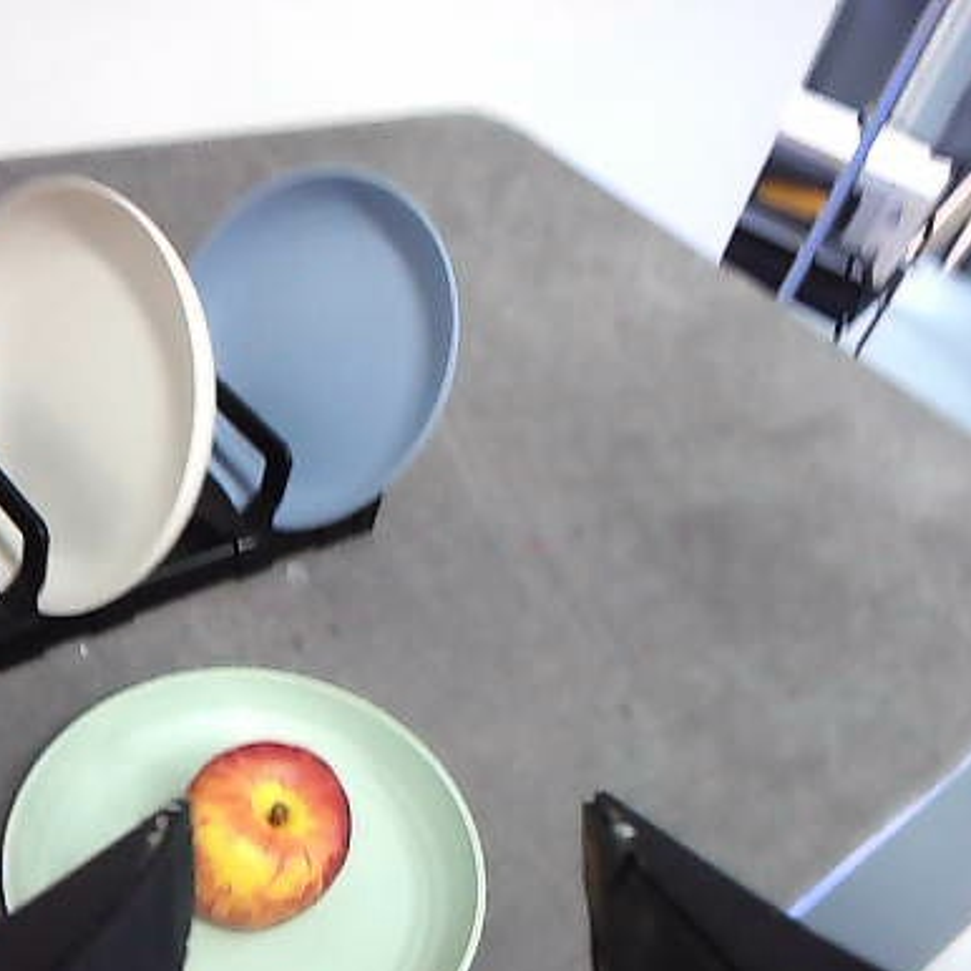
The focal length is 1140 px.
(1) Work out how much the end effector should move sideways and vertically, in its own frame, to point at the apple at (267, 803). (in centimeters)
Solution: left: 5.0, down: 16.1
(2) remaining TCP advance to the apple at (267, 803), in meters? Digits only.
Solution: 0.290
